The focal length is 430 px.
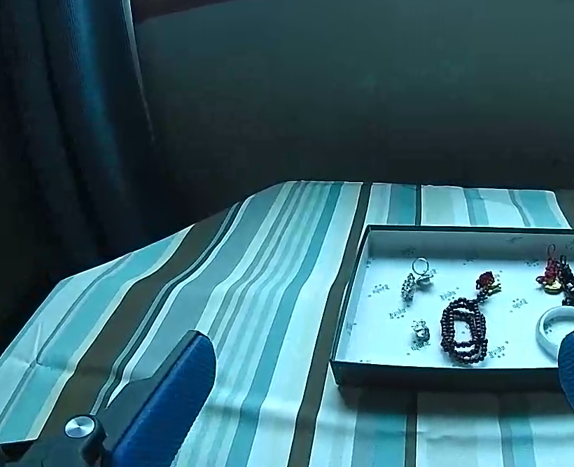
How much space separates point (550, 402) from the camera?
0.958 feet

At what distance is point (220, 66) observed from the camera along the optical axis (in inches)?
35.04

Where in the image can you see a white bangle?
[568,323]

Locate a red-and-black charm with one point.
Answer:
[566,274]

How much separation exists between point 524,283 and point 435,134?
1.615ft

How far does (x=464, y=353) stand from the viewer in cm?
35.3

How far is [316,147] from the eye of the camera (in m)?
0.931

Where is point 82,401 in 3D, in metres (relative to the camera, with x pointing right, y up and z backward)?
(-0.222, -0.171, -0.393)

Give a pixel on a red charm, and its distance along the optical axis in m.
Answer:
(486,283), 0.416 m

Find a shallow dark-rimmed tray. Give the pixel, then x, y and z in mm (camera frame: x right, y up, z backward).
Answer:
(510, 379), at (176, -123, -303)

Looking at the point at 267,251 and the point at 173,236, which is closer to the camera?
the point at 267,251

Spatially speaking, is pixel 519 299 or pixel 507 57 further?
pixel 507 57

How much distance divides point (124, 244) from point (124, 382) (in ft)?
1.828

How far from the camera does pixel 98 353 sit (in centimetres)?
45.0

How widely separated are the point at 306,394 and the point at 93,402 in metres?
0.223

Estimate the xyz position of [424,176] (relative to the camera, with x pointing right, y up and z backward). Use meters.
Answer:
(0.293, 0.123, -0.890)

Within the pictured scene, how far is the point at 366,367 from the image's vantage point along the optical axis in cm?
33.8

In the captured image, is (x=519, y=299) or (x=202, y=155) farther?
(x=202, y=155)

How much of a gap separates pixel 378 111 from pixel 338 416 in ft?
2.172

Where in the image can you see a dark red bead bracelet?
(463, 338)

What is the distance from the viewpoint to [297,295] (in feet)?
1.577

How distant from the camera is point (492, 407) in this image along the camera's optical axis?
0.308 meters

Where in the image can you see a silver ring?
(420,266)
